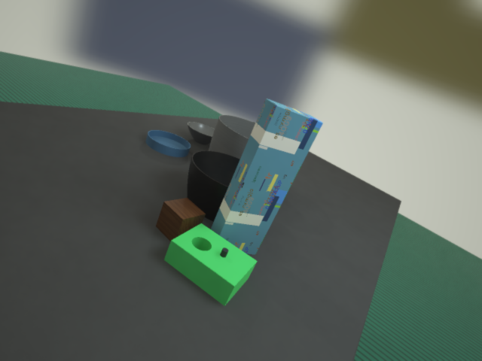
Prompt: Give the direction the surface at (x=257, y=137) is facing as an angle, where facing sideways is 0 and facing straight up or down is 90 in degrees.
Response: 0

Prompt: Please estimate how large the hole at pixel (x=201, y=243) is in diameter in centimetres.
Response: 2.7

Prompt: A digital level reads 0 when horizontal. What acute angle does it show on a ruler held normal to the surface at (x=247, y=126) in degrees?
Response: 1

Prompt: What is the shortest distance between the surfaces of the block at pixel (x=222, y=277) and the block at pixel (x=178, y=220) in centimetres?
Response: 0.4

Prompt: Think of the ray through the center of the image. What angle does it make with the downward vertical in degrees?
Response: 69

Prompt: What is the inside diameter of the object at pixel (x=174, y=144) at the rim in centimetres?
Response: 10.2

